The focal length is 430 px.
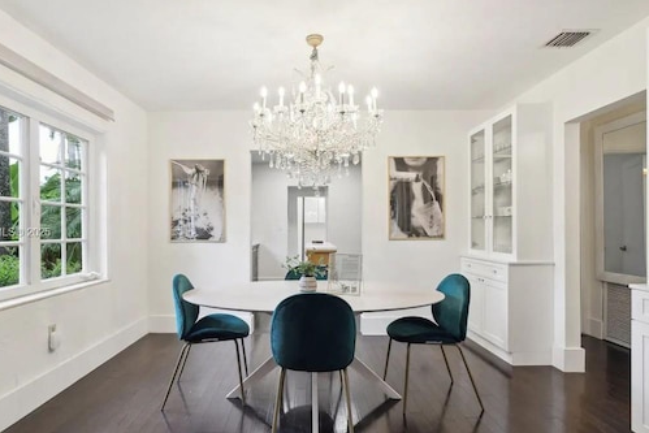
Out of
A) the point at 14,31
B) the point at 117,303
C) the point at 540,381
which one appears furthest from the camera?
the point at 117,303

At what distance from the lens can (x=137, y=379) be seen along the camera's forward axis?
3.24 meters

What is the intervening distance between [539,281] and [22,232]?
4.10m

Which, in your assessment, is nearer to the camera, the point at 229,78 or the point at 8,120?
the point at 8,120

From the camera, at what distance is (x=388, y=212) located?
4926 mm

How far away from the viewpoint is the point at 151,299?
477 cm

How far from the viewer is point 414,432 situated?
245 centimetres

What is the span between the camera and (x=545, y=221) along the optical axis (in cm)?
385

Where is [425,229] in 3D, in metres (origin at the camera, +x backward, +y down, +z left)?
(-4.92, 0.15, -1.15)

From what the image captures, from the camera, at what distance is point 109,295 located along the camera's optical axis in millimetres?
3832

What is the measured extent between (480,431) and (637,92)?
2.42m

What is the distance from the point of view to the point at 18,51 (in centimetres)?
269

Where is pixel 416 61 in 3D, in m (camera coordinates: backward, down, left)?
(-3.45, -1.22, -0.72)

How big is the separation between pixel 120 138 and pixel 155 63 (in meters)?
1.12

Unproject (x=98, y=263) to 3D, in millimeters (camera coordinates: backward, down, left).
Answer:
(-3821, 434, 2090)

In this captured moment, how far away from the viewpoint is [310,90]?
3.49 metres

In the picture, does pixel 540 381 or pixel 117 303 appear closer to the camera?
pixel 540 381

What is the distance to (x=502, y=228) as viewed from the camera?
13.5ft

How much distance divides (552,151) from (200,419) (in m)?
3.57

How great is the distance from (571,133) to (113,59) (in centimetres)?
378

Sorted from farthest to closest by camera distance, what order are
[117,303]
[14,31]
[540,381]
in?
[117,303], [540,381], [14,31]

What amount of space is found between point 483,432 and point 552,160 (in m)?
2.48

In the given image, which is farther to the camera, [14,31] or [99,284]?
[99,284]
